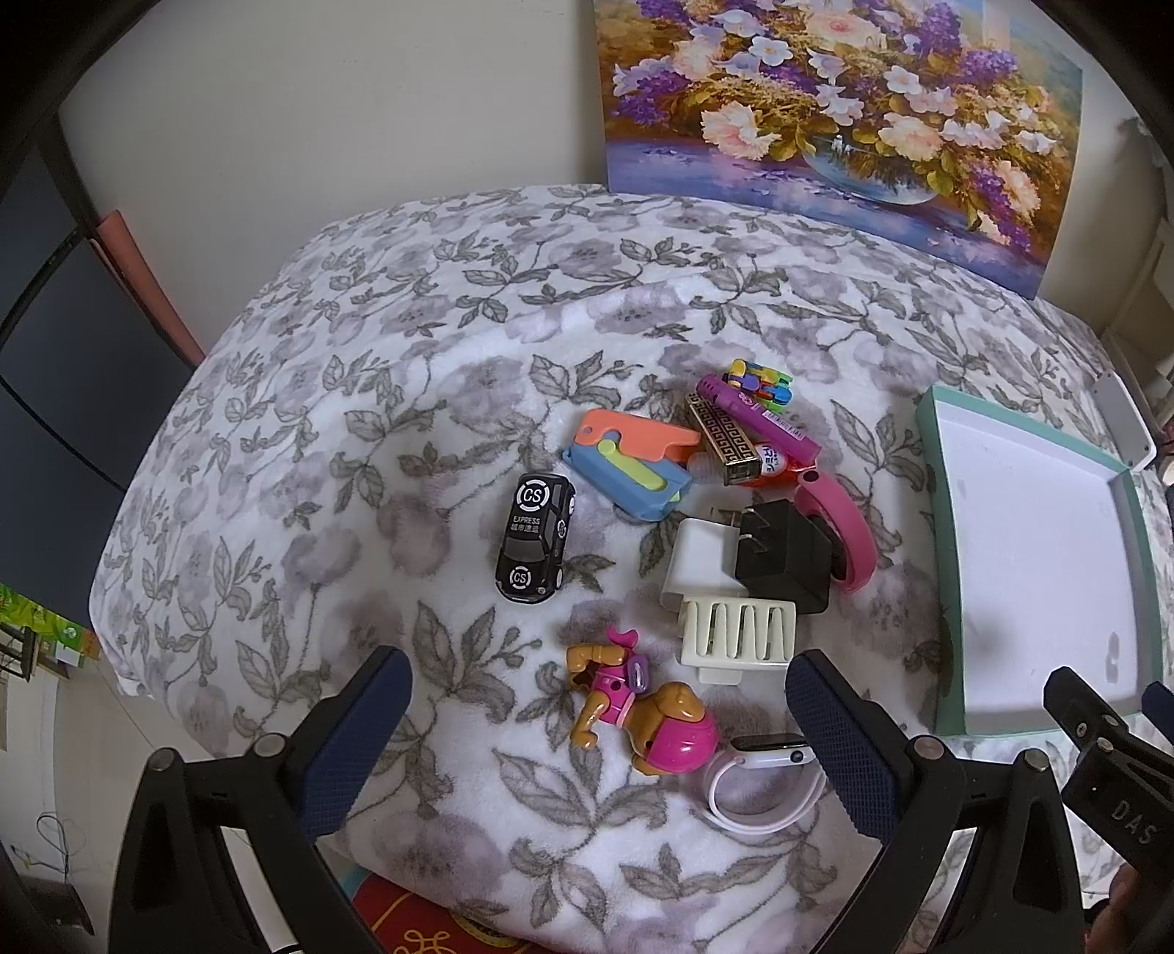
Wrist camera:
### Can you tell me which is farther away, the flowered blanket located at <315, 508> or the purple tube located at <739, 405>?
the flowered blanket

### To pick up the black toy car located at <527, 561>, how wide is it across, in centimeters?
around 3.1 centimeters

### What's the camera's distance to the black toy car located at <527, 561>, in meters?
around 0.225 meters

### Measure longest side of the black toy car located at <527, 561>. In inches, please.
around 2.6 inches

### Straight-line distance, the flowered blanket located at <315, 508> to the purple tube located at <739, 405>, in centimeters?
around 28.4 centimeters

